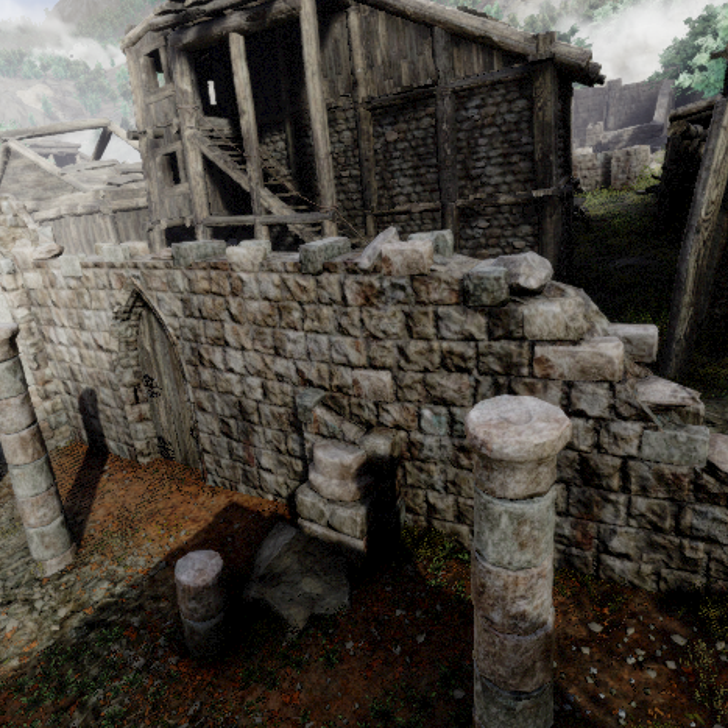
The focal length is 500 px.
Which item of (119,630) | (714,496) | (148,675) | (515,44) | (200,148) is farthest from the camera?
(200,148)

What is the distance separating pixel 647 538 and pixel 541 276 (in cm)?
302

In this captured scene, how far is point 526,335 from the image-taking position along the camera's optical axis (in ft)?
17.7

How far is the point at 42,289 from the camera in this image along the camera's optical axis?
9811 mm

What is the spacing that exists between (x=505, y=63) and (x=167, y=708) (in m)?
14.0

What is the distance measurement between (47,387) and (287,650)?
8.64 meters

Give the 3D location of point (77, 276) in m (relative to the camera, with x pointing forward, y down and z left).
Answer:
(9.09, -1.69, 5.51)

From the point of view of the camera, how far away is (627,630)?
5.34 meters

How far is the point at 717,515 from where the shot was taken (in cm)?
522

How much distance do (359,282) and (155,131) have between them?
1224 centimetres

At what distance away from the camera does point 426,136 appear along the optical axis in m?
13.4

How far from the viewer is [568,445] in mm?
5632

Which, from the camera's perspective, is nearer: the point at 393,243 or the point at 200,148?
the point at 393,243

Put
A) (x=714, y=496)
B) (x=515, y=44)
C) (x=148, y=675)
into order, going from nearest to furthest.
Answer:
(x=714, y=496) < (x=148, y=675) < (x=515, y=44)

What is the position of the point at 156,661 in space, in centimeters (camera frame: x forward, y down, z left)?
(576, 347, 244)

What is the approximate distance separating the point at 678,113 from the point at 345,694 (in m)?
21.0

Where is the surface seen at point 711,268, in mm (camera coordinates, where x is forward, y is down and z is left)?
(10791, -1979, -7071)

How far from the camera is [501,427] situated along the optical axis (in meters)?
3.07

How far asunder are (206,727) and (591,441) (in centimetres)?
492

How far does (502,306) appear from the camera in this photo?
5386mm

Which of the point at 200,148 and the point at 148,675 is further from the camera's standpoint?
the point at 200,148

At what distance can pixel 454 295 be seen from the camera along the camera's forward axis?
5.65m
